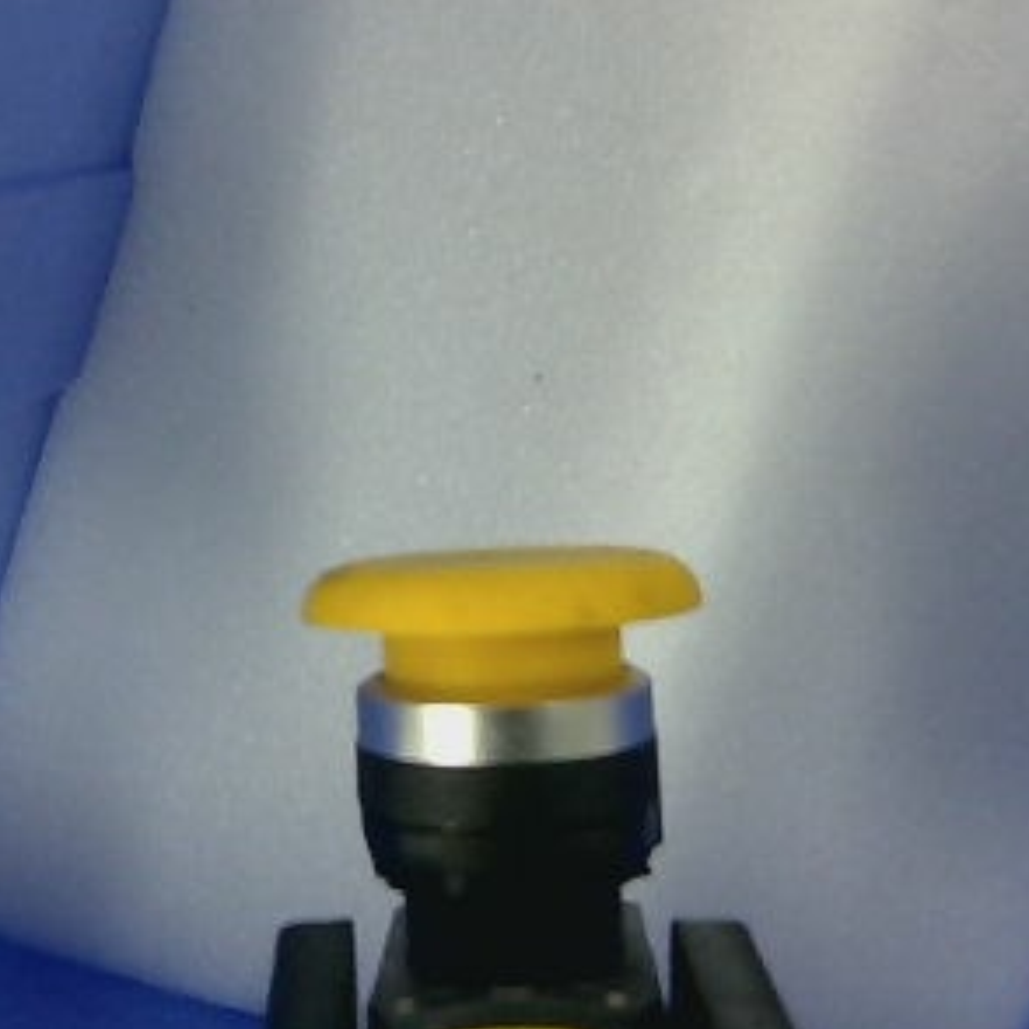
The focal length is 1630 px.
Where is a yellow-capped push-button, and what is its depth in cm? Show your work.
Position in the image: (481, 624)
Edge pixels: (502, 551), (502, 701)
Size in the image = 701 - 551 = 150 px
Real size ≈ 1.4 cm
Depth = focal length · real size / size in the image = 1630 · 1.4 / 150 = 15.2 cm
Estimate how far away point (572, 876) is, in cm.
14.7
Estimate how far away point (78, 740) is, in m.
0.257
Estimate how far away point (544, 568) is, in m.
0.152
